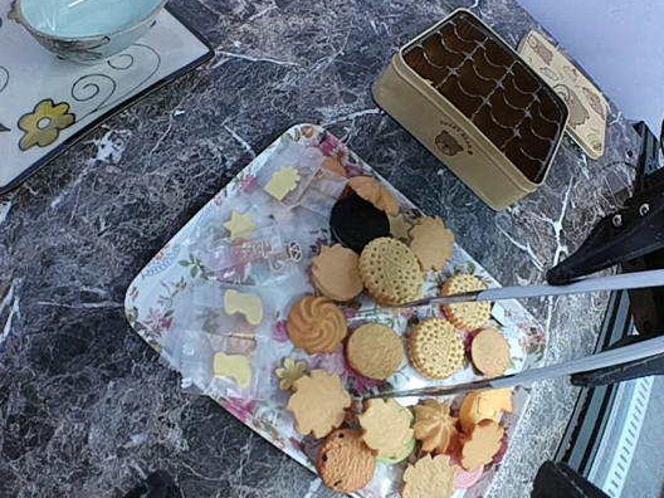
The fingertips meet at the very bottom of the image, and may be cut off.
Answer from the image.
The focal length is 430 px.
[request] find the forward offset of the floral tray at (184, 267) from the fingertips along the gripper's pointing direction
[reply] 18.2 centimeters
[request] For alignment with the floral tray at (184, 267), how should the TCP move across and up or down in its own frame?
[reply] Left by 11.3 centimeters; down by 2.1 centimeters
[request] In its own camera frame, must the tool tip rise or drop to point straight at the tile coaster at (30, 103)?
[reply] Up
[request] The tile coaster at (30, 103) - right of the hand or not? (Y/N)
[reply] N
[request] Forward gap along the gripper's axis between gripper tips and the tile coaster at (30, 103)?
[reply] 21.4 centimeters
